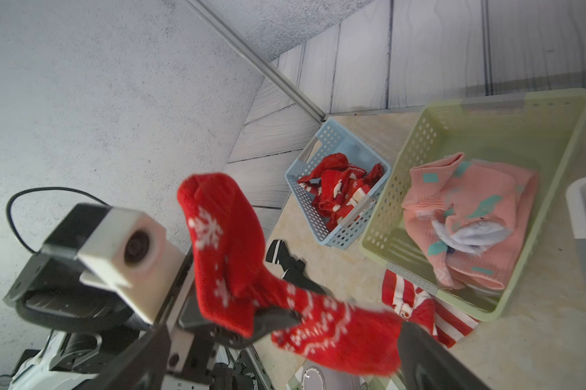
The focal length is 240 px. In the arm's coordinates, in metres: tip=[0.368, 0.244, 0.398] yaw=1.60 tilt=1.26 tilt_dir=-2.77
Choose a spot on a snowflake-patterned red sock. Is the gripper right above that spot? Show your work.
Snowflake-patterned red sock: at (335, 329)
Going straight down, the gripper lands at: (501, 370)
Offset right in the picture ≈ -0.022 m
Offset up in the picture ≈ 0.010 m
Picture right, in the arm's axes = (cos(yaw), sin(yaw)) = (cos(1.60), sin(1.60)) = (-0.029, 1.000)
Picture up, in the arm's axes = (-sin(yaw), cos(yaw)) = (-1.000, -0.029)
Move = offset right * picture right + offset up * picture up = -0.022 * (-0.029, 1.000) + 0.010 * (-1.000, -0.029) = (-0.009, -0.022) m
Target = tip + move = (0.368, 0.244) + (-0.009, -0.022) = (0.359, 0.222) m
Distance to move = sqrt((-0.009)^2 + (-0.022)^2) = 0.024 m
Lined up (within 0.02 m)? 0.024 >= 0.02, so no
